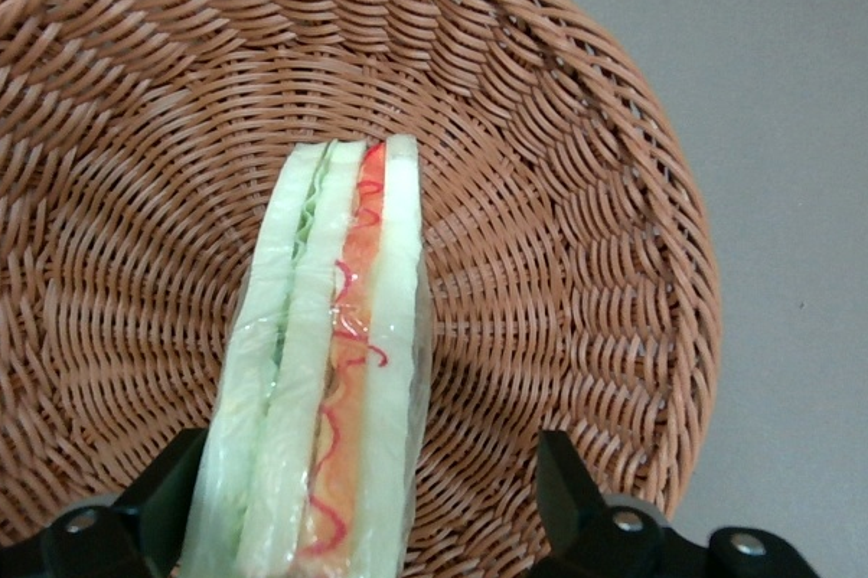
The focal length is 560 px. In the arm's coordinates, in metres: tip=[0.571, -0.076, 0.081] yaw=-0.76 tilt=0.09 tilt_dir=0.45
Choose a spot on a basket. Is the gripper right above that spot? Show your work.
Basket: at (561, 166)
Where the gripper would land: (379, 438)
Gap right in the picture: about 0.069 m
Gap up in the picture: about 0.082 m
Picture right, in the arm's axes = (cos(yaw), sin(yaw)) = (cos(-0.76), sin(-0.76)) = (0.725, -0.689)
Picture up, in the arm's axes = (-sin(yaw), cos(yaw)) = (0.689, 0.725)
Move = gap right * picture right + gap up * picture up = 0.069 * (0.725, -0.689) + 0.082 * (0.689, 0.725) = (0.107, 0.012) m
Target = tip + move = (0.571, -0.076) + (0.107, 0.012) = (0.678, -0.064) m
Distance to move = sqrt(0.107^2 + 0.012^2) = 0.108 m
Lined up (within 0.02 m)? 0.108 >= 0.02, so no
